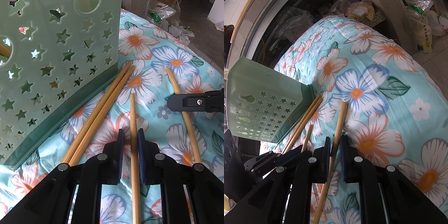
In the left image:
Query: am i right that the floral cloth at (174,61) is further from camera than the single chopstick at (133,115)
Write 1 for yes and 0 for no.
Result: 1
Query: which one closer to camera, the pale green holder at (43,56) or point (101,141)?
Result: the pale green holder at (43,56)
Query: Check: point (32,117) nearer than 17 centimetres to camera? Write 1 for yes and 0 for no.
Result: 1
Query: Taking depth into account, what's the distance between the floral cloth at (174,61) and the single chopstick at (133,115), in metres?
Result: approximately 0.102 metres
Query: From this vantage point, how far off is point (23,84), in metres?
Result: approximately 0.069 metres
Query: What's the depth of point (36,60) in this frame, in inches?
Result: approximately 2.6 inches
